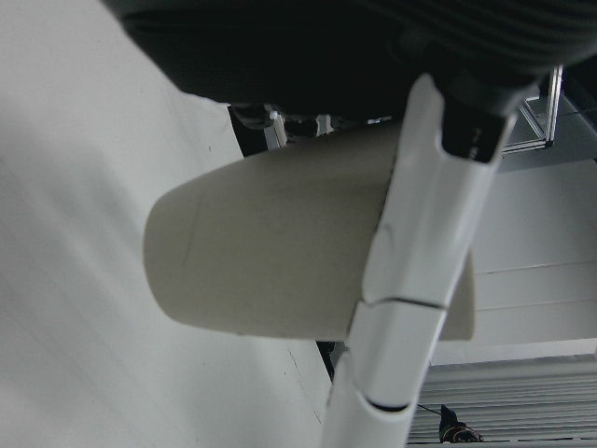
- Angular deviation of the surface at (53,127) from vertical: 90°
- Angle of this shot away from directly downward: 76°
